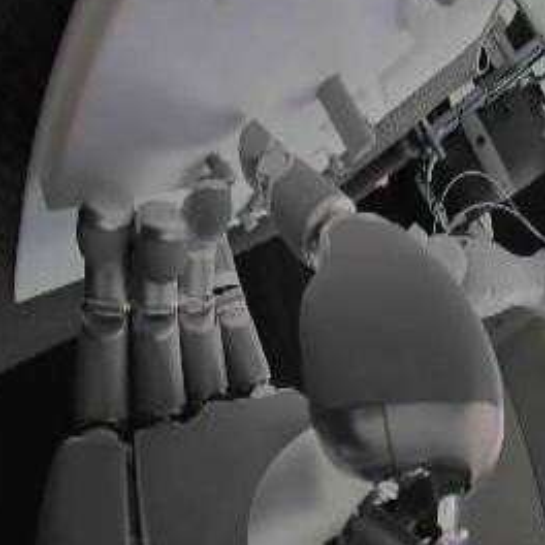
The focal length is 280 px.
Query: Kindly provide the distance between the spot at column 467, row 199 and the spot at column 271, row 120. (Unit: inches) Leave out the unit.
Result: 45.3
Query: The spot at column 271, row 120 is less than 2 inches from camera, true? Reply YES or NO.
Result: NO.
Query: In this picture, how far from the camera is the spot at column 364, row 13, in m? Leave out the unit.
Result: 0.107
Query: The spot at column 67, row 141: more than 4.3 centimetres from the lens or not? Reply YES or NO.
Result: YES.
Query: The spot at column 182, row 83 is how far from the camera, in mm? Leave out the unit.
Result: 77
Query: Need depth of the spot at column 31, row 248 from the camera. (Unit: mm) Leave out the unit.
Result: 113
